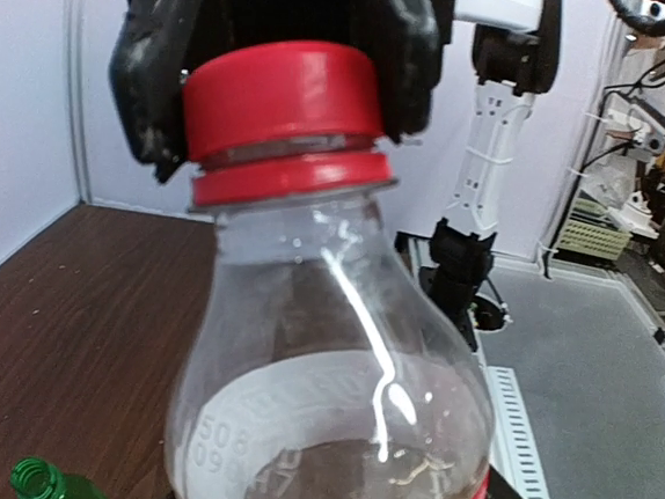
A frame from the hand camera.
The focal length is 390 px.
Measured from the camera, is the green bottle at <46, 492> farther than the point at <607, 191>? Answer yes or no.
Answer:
No
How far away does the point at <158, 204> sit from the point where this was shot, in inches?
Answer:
Roughly 30.4in
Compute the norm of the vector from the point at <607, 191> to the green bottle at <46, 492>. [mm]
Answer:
Roughly 1560mm
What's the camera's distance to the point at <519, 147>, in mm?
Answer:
Roughly 642mm
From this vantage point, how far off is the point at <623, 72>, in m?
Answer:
Roughly 0.521m
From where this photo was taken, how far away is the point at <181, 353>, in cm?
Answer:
Roughly 43.4cm
